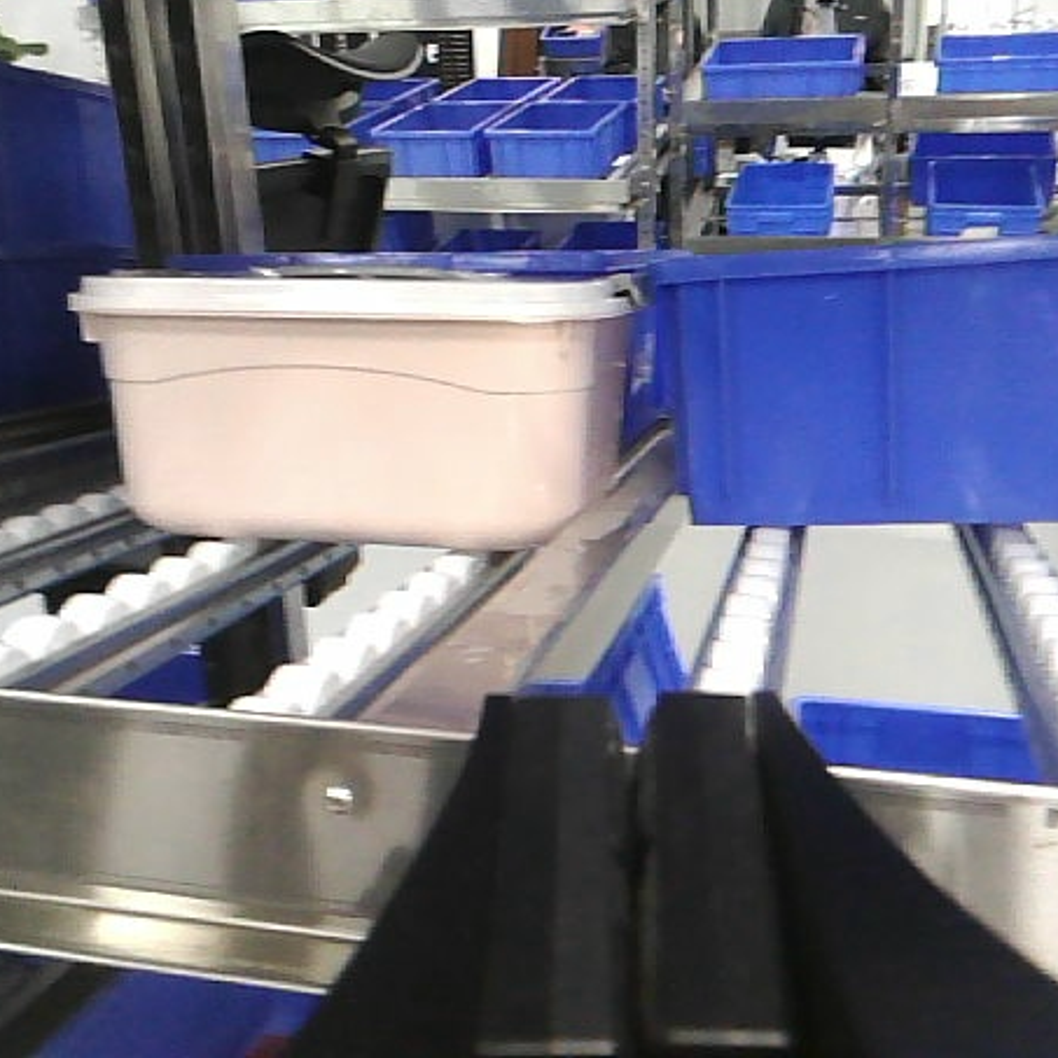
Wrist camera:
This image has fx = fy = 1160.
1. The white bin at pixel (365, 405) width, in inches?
Roughly 6.1 inches.
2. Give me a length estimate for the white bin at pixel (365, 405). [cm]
Maybe 29.5 centimetres.
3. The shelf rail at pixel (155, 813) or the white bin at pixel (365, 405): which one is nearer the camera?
The shelf rail.
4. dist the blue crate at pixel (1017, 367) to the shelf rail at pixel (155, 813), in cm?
Estimated: 50.4 centimetres.
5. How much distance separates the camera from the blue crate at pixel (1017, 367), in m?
I'd estimate 0.668 metres.
